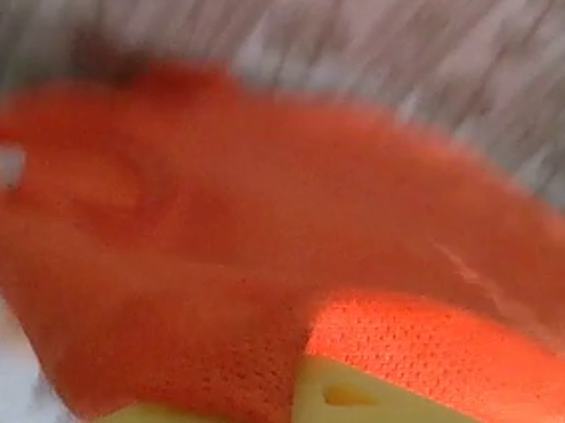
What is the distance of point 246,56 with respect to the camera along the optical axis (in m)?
0.57

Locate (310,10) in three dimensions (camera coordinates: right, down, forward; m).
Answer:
(0.020, -0.142, 0.538)

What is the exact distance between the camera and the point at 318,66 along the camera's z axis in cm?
58.0

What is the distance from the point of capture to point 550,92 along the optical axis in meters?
0.61

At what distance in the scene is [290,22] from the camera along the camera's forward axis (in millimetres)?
547

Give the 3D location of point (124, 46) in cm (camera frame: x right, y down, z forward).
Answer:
(-11.5, -12.0, 55.6)

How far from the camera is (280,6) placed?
535 mm

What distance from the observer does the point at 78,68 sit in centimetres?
57.0

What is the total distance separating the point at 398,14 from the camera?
1.788 feet

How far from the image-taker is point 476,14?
549 mm

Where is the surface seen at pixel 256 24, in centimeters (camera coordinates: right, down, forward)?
(-1.9, -13.4, 54.5)

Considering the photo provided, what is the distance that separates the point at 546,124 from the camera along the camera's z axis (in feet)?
2.11
